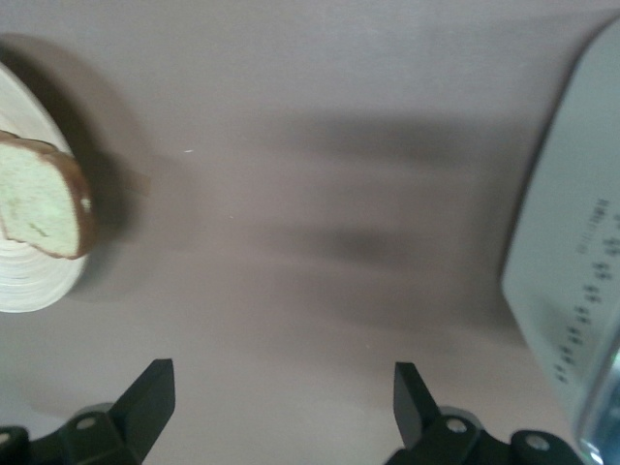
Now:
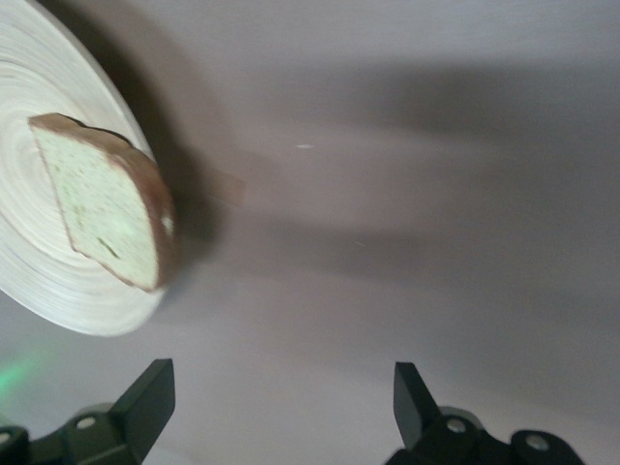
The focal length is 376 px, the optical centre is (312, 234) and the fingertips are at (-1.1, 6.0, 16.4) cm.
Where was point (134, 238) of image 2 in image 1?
[59, 217]
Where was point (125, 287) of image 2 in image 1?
[51, 263]
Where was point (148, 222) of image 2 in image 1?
[71, 202]
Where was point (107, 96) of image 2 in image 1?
[38, 115]
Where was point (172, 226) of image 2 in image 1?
[90, 204]
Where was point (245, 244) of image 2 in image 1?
[152, 224]
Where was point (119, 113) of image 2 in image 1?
[47, 126]
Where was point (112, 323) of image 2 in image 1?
[37, 299]
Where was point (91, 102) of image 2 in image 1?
[24, 119]
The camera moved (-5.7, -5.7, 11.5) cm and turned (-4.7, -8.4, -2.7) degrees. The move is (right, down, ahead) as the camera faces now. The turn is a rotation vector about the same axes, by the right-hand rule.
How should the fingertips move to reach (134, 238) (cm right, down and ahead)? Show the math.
Same point in image 1: (59, 217)
Lens distortion: small
Without the rotation = (59, 217) rotated by (4.7, 8.4, 2.7) degrees = (132, 179)
Parallax in y = 179 − 238 = -59 px
Pixels from centre = 179 − 234 = -55 px
Depth = (focal length × move down − pixels from centre × move ahead) / parallax = (376 × (-5.7) − (-55) × 11.5) / (-59) = (-2143.2 − (-632.5)) / (-59) = -1510.7 / (-59) = 25.6 cm
Right of the camera = (x − centre x) × depth / focal length = (134 − 312) × 25.6 / 376 = -12.1 cm
Down from the camera = (y − centre y) × depth / focal length = (238 − 234) × 25.6 / 376 = 0.3 cm
Offset = (right, down, depth) − fingertips = (-12.1, 0.3, 25.6) − (-1.1, 6.0, 16.4) = (-11.0, -5.7, 9.2) cm
Between the fingers? no
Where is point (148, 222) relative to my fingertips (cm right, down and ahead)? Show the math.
Same point in image 1: (71, 202)
Lens distortion: small
Without the rotation = (71, 202) rotated by (4.7, 8.4, 2.7) degrees = (143, 165)
Parallax in y = 165 − 222 = -57 px
Pixels from centre = 165 − 234 = -69 px
Depth = (focal length × move down − pixels from centre × move ahead) / parallax = (376 × (-5.7) − (-69) × 11.5) / (-57) = (-2143.2 − (-793.5)) / (-57) = -1349.7 / (-57) = 23.7 cm
Right of the camera = (x − centre x) × depth / focal length = (148 − 312) × 23.7 / 376 = -10.3 cm
Down from the camera = (y − centre y) × depth / focal length = (222 − 234) × 23.7 / 376 = -0.8 cm
Offset = (right, down, depth) − fingertips = (-10.3, -0.8, 23.7) − (-1.1, 6.0, 16.4) = (-9.2, -6.8, 7.3) cm
Between the fingers? no
